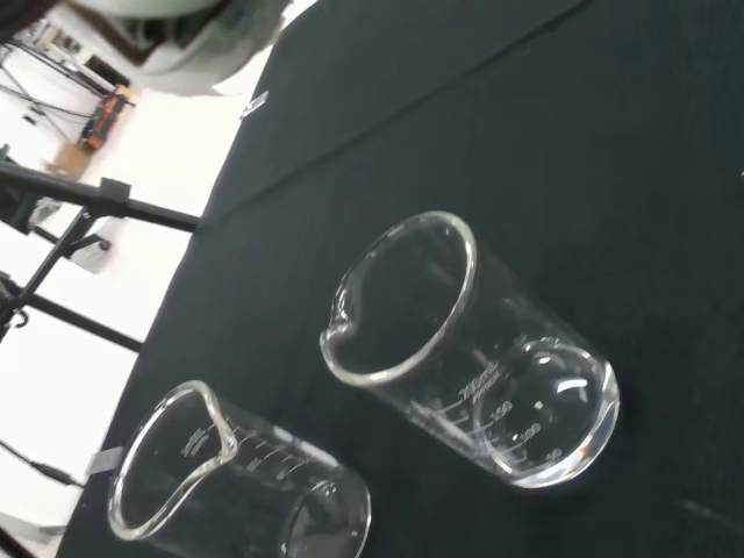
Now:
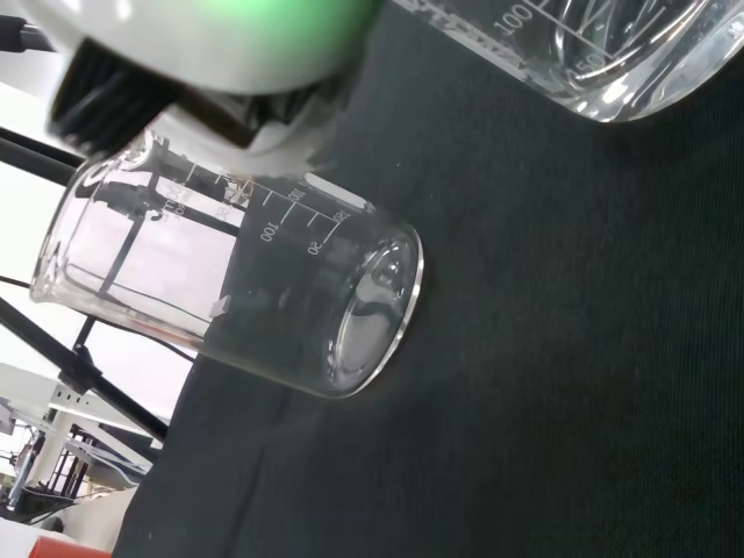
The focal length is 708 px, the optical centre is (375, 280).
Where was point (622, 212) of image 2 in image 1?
[514, 542]
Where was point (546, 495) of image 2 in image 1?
out of view
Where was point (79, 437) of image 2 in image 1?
out of view
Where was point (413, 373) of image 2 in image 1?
out of view
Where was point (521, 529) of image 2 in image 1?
out of view
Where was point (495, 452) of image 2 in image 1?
out of view
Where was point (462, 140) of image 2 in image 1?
[396, 422]
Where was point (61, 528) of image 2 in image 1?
out of view
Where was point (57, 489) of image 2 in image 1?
out of view
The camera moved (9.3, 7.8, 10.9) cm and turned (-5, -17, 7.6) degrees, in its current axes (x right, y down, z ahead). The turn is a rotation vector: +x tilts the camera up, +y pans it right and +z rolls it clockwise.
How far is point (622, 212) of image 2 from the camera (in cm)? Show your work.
Same point in image 1: (514, 542)
Lens distortion: small
Corrected for the turn = (514, 542) rotated by (5, 17, -7.6) degrees = (779, 463)
Parallax in y = 463 − 212 = 251 px
Pixels from centre = 463 − 280 = 183 px
Depth = (focal length × move down − pixels from centre × move ahead) ÷ parallax = (708 × 7.8 − 183 × 10.9) ÷ 251 = (5522.4 − 1994.7) ÷ 251 = 3527.7 ÷ 251 = 14.1 cm
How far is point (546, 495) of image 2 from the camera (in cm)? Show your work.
Same point in image 1: out of view, so can't triangulate
Estimated depth ≈ 12.8 cm
